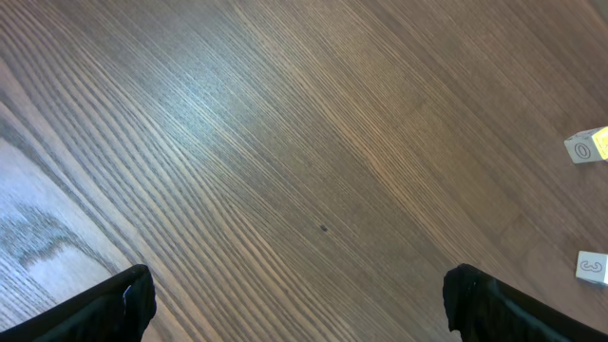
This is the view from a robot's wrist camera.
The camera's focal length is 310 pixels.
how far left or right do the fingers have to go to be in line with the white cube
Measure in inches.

right by 12.4 in

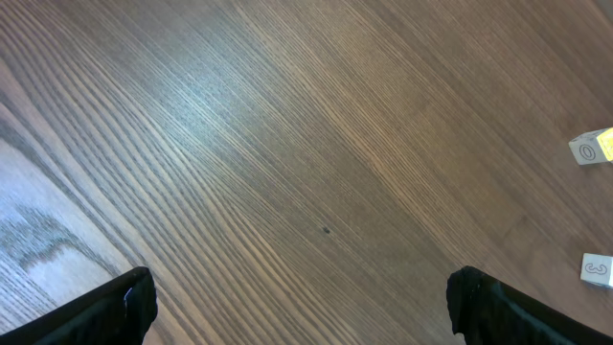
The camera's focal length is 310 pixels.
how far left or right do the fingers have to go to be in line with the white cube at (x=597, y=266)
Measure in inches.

right by 12.3 in

